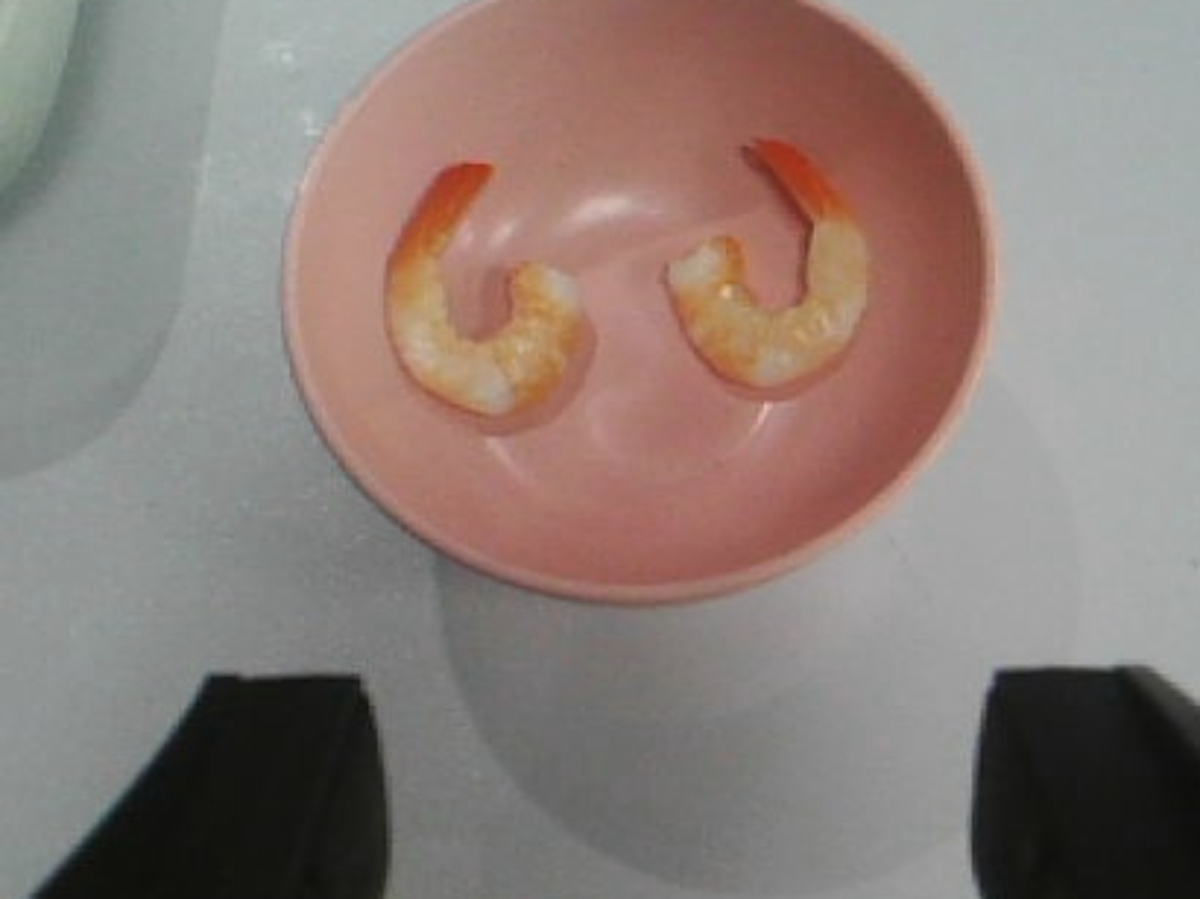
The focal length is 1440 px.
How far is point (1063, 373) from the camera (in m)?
0.33
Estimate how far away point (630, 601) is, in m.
0.24
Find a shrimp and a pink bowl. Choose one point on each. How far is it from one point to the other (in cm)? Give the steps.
Shrimp: at (501, 373), depth ≈ 31.1 cm
Pink bowl: at (613, 86), depth ≈ 31.6 cm
Difference across the image ≈ 6.7 cm
Depth difference = 31.6 - 31.1 = 0.5 cm
Straight-line distance = sqrt(difference across the image^2 + depth difference^2) = sqrt(6.7^2 + 0.5^2) = 6.7 cm
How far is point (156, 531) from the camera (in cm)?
31.8
